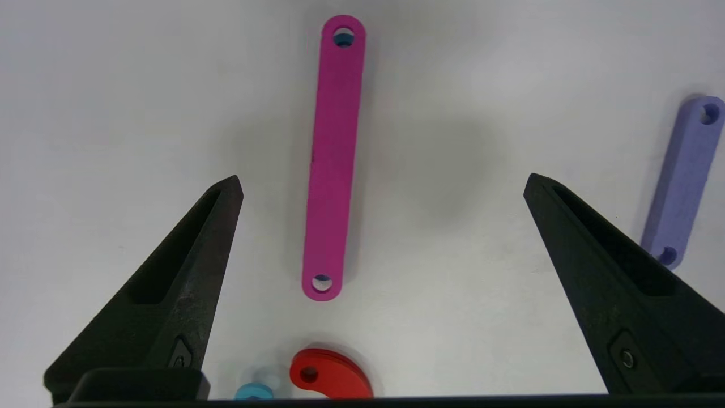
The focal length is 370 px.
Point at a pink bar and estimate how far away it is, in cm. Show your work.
Location: (341, 60)
Endpoints: (311, 156), (353, 160)
Size in pixels = √((353 - 311)² + (160 - 156)²) = 42 px
True size ≈ 1.9 cm
Depth = focal length × true size / size in pixels = 370 × 1.9 / 42 = 16.7 cm
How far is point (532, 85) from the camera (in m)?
0.177
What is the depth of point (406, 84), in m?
0.176
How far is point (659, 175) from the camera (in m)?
0.184
